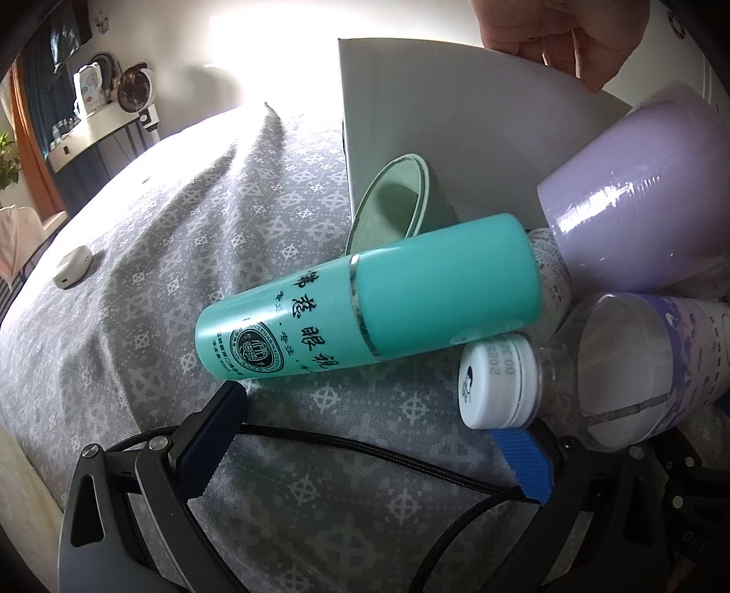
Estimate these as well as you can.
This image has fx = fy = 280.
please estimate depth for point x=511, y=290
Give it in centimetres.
7.0
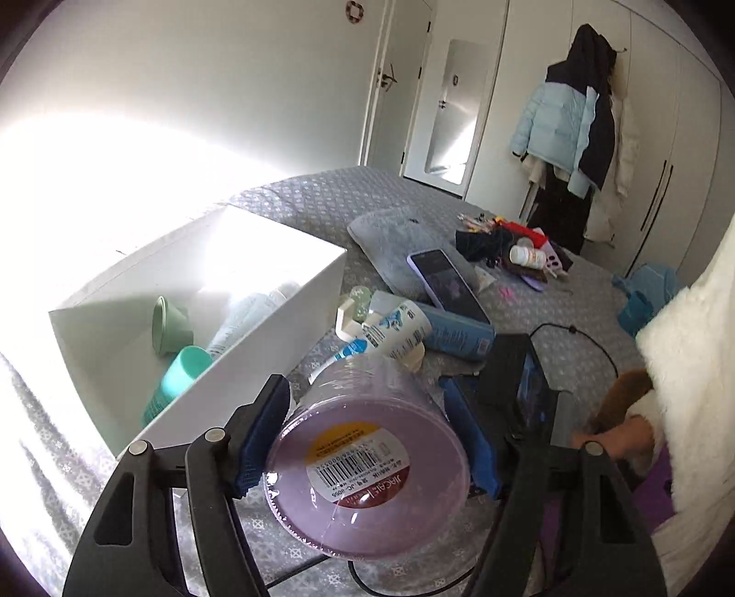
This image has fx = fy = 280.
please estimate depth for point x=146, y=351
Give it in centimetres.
25.6
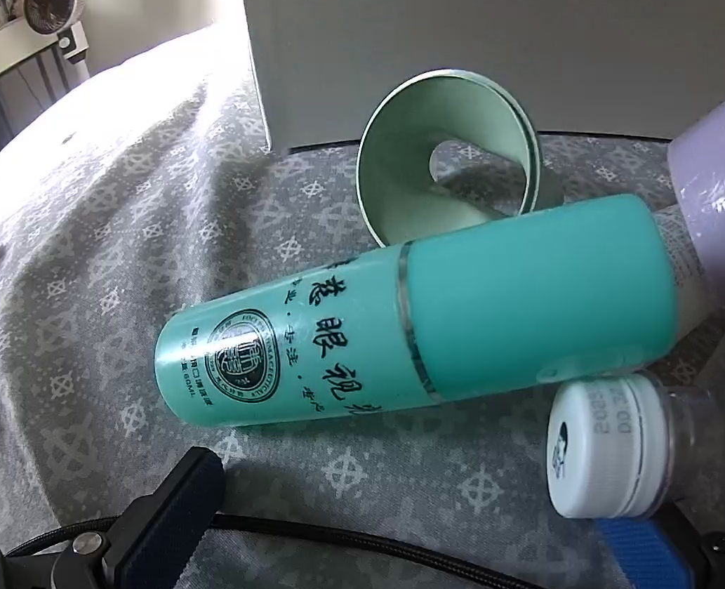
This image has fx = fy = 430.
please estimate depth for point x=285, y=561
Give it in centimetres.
10.0
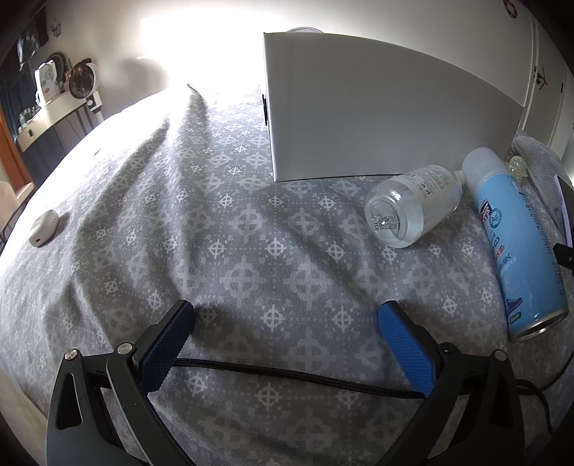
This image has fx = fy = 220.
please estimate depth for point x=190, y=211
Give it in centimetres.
14.5
